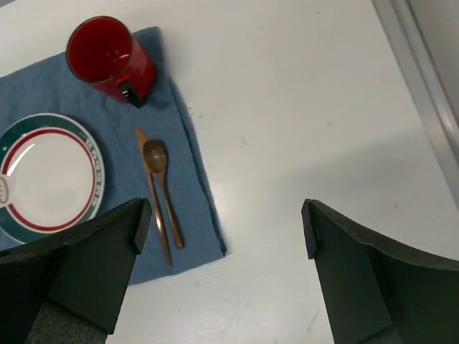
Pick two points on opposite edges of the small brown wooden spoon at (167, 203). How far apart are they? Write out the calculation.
Actual size ≈ 15.7 cm
Opposite edges: (151, 140), (178, 247)
Apparent size = √((178 − 151)² + (247 − 140)²) = 110 px
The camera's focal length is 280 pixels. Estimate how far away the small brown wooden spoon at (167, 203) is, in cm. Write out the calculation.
Depth = focal length × actual size ÷ apparent size = 280 × 15.7 ÷ 110 = 40.0 cm
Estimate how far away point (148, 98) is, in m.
0.42
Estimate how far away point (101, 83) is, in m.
0.34
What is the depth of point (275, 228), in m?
0.39
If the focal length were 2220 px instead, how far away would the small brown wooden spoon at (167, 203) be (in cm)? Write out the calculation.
Depth = focal length × actual size ÷ apparent size = 2220 × 15.7 ÷ 110 = 316.9 cm
